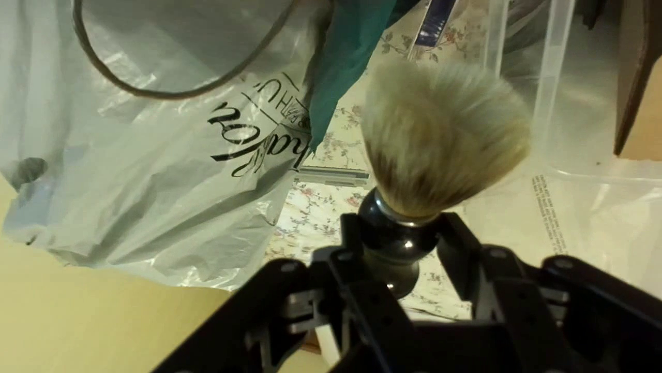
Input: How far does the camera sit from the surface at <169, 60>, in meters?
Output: Close to 0.214 meters.
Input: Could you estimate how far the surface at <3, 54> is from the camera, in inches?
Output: 8.3 inches.
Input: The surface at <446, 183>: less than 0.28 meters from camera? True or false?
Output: True.
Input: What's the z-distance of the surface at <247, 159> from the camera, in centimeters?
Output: Approximately 27.7 centimeters.
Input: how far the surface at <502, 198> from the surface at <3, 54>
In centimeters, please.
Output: That's roughly 43.0 centimeters.
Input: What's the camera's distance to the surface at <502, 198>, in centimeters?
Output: Maybe 41.5 centimeters.
